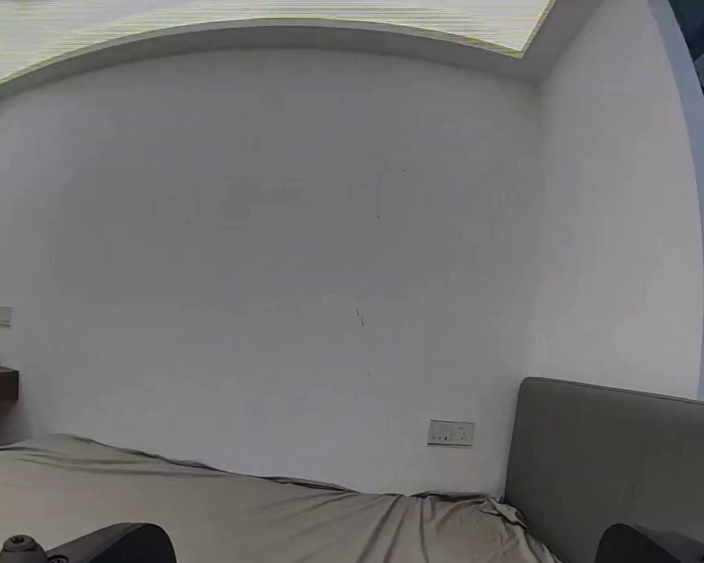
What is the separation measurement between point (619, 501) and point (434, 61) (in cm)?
182.9

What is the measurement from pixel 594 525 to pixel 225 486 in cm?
117.1

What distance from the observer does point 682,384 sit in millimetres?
583

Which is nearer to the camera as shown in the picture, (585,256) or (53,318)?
(585,256)

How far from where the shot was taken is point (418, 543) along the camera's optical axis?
885 millimetres

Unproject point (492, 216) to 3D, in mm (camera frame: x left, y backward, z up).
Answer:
(-559, -1472, 276)

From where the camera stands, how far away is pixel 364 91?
62.03 inches

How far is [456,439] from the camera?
1324mm

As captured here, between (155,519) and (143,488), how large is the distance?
0.23 meters

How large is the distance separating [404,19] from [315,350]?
4.746ft

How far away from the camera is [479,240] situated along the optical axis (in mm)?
1455

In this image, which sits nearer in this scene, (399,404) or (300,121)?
(399,404)

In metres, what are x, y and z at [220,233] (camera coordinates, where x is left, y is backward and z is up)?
(0.522, -1.472, 0.202)

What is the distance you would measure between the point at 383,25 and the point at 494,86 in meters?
0.57

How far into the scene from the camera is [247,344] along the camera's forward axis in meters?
1.40

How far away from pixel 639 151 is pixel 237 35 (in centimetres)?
168.7

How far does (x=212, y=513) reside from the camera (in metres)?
0.94

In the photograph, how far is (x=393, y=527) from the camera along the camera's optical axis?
0.98 metres

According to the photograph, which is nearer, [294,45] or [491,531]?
[491,531]

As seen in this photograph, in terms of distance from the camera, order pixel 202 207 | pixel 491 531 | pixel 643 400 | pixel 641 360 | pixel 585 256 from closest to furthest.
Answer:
pixel 643 400, pixel 641 360, pixel 491 531, pixel 585 256, pixel 202 207

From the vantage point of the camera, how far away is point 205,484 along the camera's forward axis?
1139mm

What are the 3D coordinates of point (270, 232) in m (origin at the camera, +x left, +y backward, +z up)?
(0.315, -1.468, 0.193)

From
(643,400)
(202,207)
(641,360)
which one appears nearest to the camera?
(643,400)
